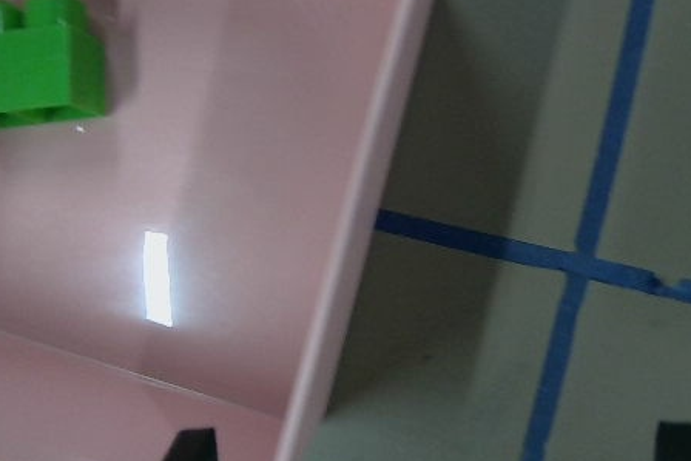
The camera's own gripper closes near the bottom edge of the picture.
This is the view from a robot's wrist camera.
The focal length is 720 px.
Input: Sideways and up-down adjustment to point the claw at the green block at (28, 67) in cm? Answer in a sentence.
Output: To aim the arm at the green block at (28, 67), jog it 16.8 cm left and 9.1 cm up.
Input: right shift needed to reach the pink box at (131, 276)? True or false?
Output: False
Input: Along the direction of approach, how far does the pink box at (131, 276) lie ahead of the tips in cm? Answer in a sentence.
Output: Along the gripper's pointing direction, the pink box at (131, 276) lies ahead of the fingertips by 18.3 cm.
